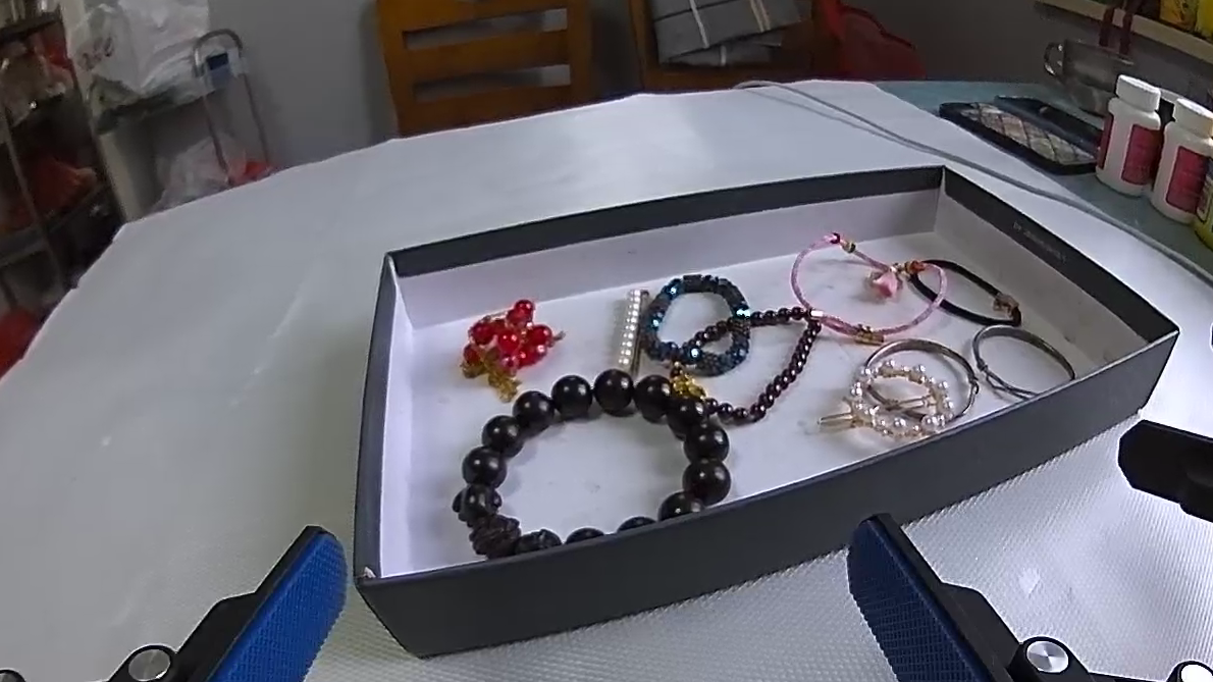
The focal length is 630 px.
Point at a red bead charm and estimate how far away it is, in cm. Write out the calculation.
Location: (509, 344)
Opposite edges: (477, 320), (532, 366)
Size in the image = sqrt((532 - 477)^2 + (366 - 320)^2) = 72 px
Actual size ≈ 2.9 cm
Depth = focal length * actual size / size in the image = 630 * 2.9 / 72 = 25.4 cm
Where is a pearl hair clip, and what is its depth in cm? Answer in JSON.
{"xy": [901, 395], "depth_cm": 21.7}
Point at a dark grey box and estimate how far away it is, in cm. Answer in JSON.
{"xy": [752, 526], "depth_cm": 14.6}
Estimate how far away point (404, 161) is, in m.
0.490
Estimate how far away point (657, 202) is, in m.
0.277
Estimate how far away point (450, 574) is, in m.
0.130
